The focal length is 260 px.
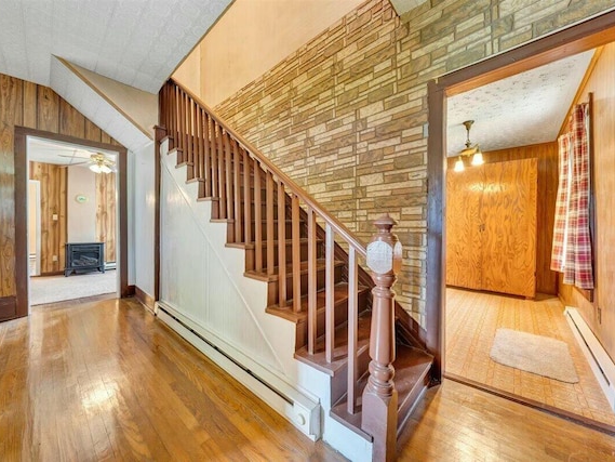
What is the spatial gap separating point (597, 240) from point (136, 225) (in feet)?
16.5

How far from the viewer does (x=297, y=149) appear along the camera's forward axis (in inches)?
107

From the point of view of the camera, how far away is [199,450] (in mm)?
1241

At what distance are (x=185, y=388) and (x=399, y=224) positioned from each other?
1.84 meters

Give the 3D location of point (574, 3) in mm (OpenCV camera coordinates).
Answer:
(1368, -1162, 1290)

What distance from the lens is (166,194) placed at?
9.58 feet

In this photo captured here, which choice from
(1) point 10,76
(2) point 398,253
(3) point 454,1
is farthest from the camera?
(1) point 10,76

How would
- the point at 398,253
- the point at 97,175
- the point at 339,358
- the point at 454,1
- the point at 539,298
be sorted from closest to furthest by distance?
1. the point at 398,253
2. the point at 339,358
3. the point at 454,1
4. the point at 539,298
5. the point at 97,175

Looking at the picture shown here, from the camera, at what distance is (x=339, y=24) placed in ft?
7.90

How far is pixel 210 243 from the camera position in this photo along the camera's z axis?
2206 mm

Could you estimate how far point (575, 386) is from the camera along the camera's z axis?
5.51ft

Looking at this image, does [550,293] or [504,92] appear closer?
[504,92]

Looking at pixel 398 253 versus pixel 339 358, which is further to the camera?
pixel 339 358

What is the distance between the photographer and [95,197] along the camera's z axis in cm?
646

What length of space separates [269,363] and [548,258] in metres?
4.50

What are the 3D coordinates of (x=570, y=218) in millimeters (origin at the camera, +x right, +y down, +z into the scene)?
(2463, -121, 2360)

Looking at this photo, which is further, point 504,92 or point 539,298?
point 539,298

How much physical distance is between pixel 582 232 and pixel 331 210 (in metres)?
2.17

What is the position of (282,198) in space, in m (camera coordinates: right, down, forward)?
(-0.14, -0.19, 1.54)

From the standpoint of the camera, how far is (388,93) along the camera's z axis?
6.55ft

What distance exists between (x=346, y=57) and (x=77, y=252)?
22.2ft

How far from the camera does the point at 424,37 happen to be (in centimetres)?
180

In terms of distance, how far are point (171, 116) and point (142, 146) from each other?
31.9 inches
